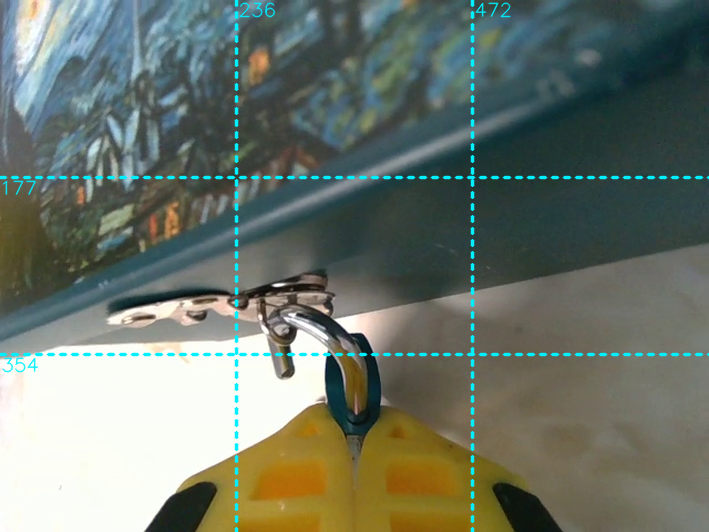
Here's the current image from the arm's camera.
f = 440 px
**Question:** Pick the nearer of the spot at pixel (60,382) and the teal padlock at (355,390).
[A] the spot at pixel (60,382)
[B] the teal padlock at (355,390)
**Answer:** [B]

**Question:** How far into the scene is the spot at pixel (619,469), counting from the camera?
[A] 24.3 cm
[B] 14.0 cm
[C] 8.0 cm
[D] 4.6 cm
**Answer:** [C]

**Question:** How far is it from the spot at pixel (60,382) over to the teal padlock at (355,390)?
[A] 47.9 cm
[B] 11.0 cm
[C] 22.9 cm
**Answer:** [C]

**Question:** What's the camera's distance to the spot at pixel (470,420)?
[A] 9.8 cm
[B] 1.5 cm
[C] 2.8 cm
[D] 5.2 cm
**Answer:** [A]

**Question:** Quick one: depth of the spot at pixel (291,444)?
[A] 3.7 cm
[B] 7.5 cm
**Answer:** [B]

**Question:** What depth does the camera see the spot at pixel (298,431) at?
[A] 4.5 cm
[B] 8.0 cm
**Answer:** [B]

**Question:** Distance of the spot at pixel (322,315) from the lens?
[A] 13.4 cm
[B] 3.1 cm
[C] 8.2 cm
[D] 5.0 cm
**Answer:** [C]

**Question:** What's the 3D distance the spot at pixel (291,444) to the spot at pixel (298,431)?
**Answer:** 0.5 cm

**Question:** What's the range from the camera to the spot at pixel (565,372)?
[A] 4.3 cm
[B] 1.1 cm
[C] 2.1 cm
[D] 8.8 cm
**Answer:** [D]

